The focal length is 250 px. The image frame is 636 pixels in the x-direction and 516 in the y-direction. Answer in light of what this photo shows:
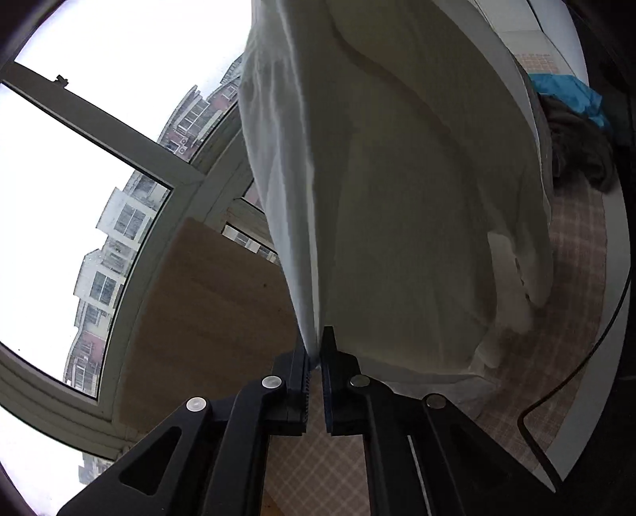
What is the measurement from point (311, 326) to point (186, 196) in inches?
18.22

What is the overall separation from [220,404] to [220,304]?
0.445 m

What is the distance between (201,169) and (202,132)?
0.097 metres

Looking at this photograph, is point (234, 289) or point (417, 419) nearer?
point (417, 419)

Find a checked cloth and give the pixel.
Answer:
(557, 318)

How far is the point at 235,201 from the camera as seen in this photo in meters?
0.522

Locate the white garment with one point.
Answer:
[398, 179]

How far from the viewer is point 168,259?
41.6 centimetres

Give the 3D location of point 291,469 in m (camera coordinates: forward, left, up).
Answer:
(0.458, 0.063, -0.512)

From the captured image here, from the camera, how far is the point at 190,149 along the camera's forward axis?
1.454 ft

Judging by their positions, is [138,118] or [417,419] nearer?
[417,419]

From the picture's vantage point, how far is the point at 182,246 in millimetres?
427

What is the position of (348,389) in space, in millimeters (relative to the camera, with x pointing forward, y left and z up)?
(72, -11, -40)

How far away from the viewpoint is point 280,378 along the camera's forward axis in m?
0.077

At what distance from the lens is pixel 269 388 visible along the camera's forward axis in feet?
0.234

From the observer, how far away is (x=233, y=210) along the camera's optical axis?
523mm

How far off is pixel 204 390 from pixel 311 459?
0.301 m

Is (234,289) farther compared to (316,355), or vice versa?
(234,289)

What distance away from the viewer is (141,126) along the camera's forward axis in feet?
1.178
